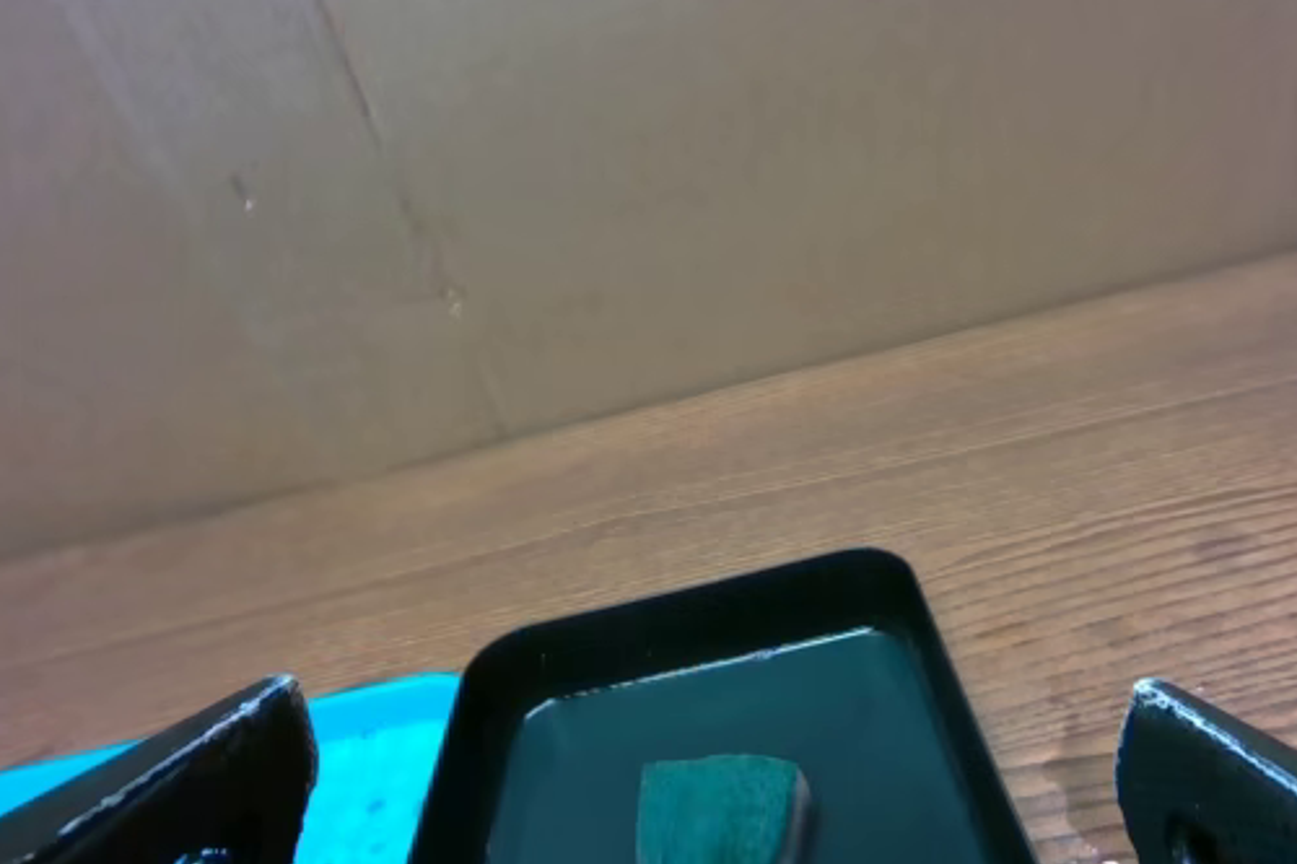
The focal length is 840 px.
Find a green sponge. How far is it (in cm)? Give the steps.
Position in the image: (727, 803)
Edges: (639, 819), (805, 819)
Size in pixels = 805 - 639 = 166 px
Actual size ≈ 5.3 cm
Distance from the camera = focal length · actual size / size in pixels = 840 · 5.3 / 166 = 26.8 cm
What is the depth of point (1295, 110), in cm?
56.0
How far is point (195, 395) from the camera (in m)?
0.628
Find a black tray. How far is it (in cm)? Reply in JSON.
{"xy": [779, 662], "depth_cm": 35.6}
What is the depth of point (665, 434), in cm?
59.6
